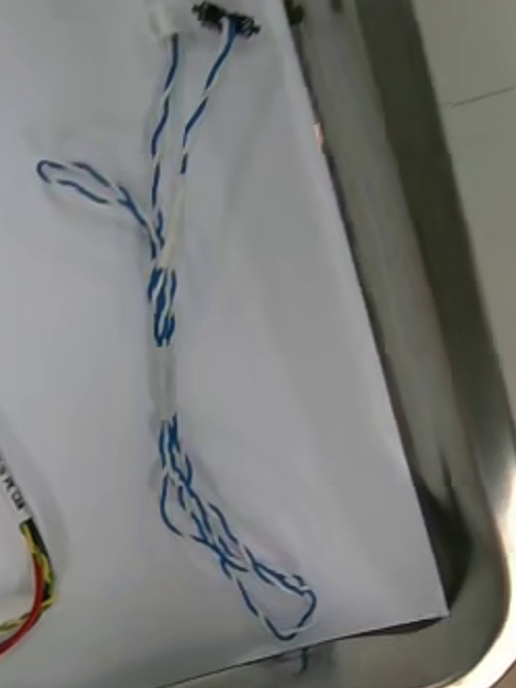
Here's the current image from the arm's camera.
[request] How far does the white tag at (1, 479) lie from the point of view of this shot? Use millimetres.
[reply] 221 millimetres
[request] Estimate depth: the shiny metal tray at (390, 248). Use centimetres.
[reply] 19.7 centimetres
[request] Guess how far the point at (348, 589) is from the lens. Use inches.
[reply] 9.2 inches
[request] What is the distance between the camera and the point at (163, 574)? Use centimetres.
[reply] 23.0 centimetres
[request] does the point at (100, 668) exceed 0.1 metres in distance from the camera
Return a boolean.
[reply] true
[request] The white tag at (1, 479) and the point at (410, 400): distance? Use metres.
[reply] 0.111 metres
